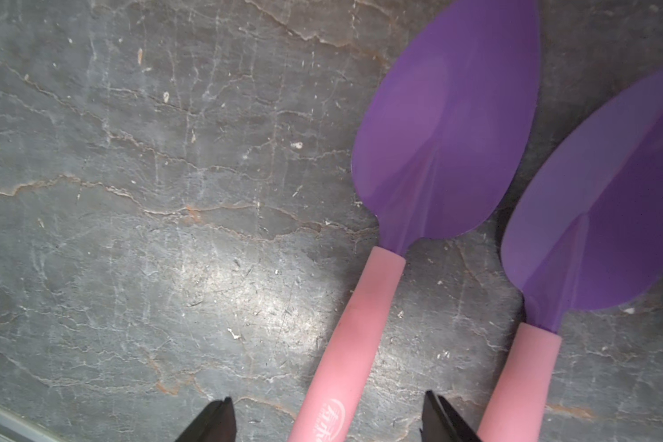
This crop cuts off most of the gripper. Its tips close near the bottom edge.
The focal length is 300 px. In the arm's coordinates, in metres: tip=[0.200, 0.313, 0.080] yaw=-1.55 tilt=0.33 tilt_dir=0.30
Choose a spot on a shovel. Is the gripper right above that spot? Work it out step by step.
Shovel: at (345, 360)
Where the gripper would land: (334, 355)
Gap right in the picture ≈ 0.006 m
Gap up in the picture ≈ -0.002 m
Picture right, in the arm's axes = (cos(yaw), sin(yaw)) = (cos(-1.55), sin(-1.55)) = (0.021, -1.000)
Picture up, in the arm's axes = (-sin(yaw), cos(yaw)) = (1.000, 0.021)
Move = gap right × picture right + gap up × picture up = 0.006 × (0.021, -1.000) + (-0.002) × (1.000, 0.021) = (-0.002, -0.006) m
Target = tip + move = (0.200, 0.313) + (-0.002, -0.006) = (0.198, 0.307) m
Length of the move = √((-0.002)² + (-0.006)²) = 0.006 m
Lined up (within 0.02 m)? 0.006 < 0.02, so yes
